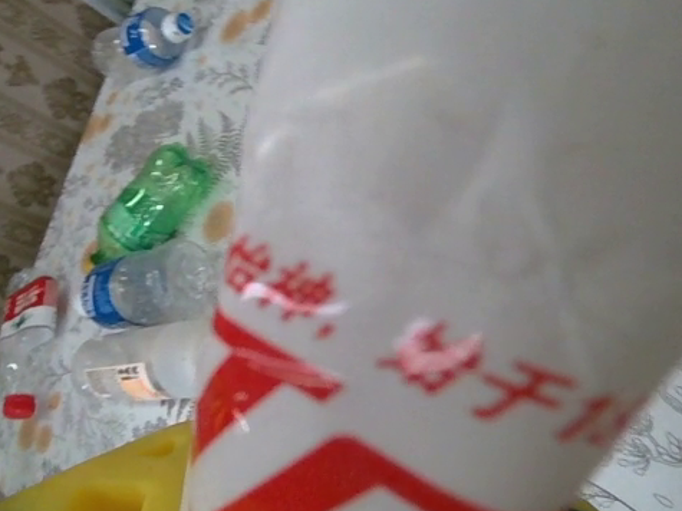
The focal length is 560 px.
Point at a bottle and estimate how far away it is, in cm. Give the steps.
Location: (152, 35)
Opposite edges: (139, 13), (146, 66)
Size in the image = √((146 − 139)² + (66 − 13)²) = 53 px
Physical size ≈ 5.8 cm
Distance from the camera = focal length × physical size / size in the image = 560 × 5.8 / 53 = 61.3 cm
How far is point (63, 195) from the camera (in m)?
0.760
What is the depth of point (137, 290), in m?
0.467
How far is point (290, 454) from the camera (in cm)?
5.3
